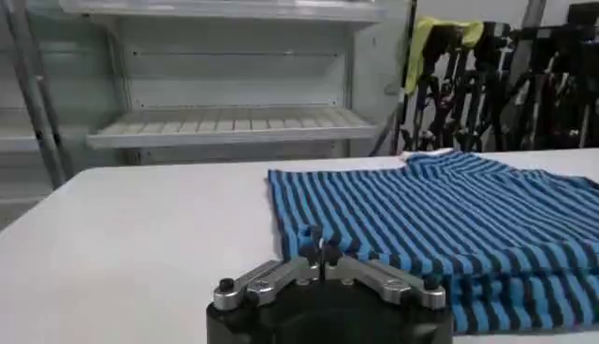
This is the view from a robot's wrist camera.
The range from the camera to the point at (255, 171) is 21 in.
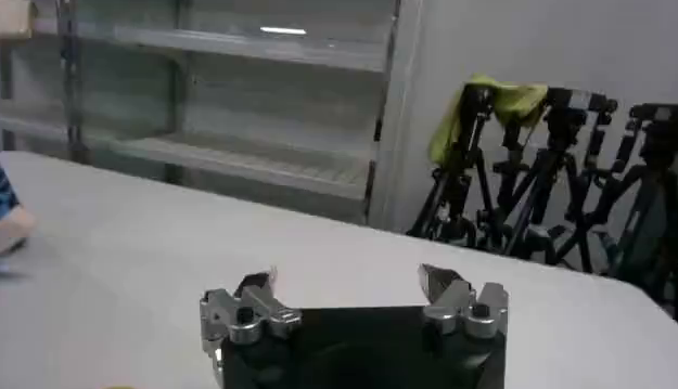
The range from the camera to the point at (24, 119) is 53 in.
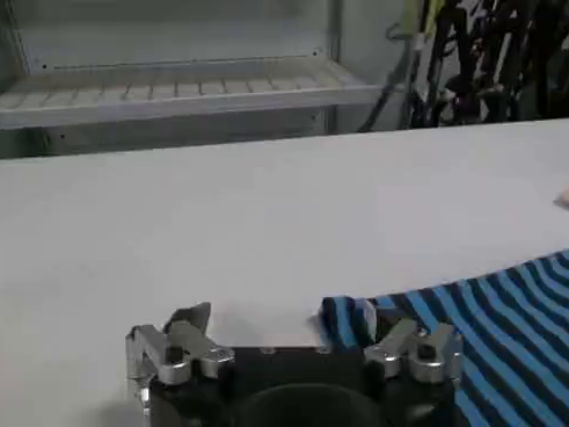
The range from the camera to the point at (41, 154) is 44 in.
